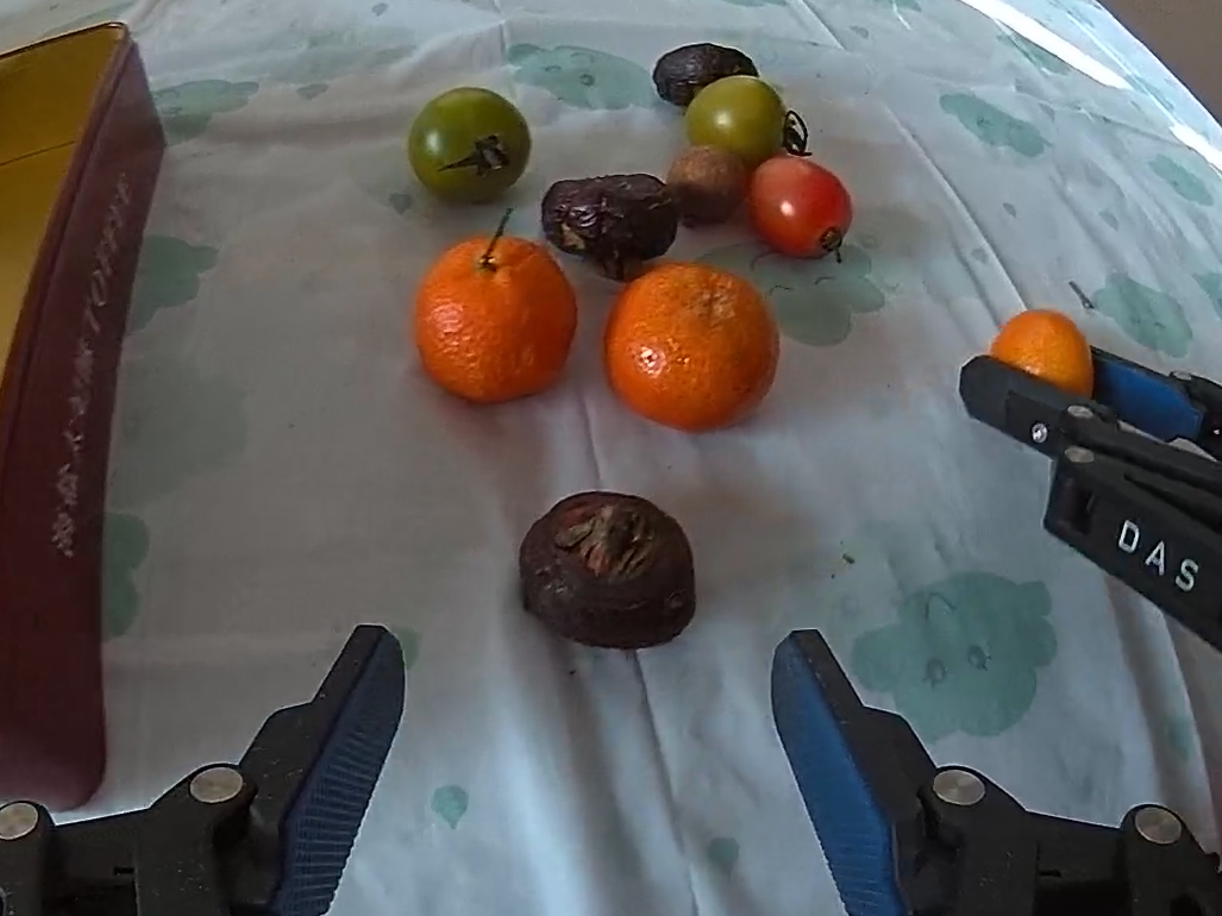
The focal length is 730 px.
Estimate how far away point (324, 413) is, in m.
0.17
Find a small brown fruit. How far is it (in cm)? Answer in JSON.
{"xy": [703, 182], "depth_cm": 21.0}
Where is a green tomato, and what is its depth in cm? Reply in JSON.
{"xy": [469, 144], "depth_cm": 19.2}
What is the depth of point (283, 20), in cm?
26.2
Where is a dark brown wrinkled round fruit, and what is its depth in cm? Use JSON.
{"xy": [608, 569], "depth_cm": 14.4}
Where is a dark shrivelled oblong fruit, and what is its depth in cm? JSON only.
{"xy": [608, 224], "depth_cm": 18.5}
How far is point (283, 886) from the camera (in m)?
0.06
